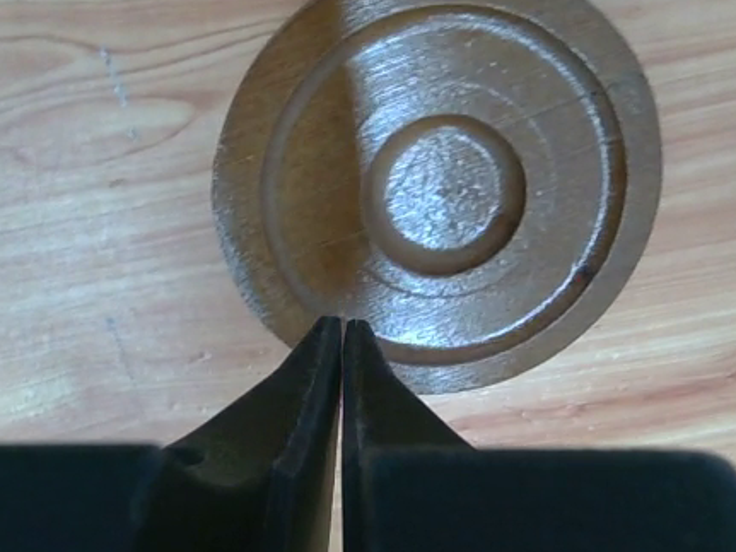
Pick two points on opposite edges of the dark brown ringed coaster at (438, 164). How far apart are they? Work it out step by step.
Real span ≈ 10.7 cm
Edges: (237, 93), (644, 243)
Apparent span = √((644 − 237)² + (243 − 93)²) = 434 px
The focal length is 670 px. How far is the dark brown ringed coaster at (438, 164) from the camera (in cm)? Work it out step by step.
Depth = focal length × real span / apparent span = 670 × 10.7 / 434 = 16.5 cm
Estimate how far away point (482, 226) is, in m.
0.168
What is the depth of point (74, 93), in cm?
15.3
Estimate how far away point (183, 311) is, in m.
0.175
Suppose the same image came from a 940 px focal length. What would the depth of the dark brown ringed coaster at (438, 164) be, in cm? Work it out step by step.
Depth = focal length × real span / apparent span = 940 × 10.7 / 434 = 23.2 cm
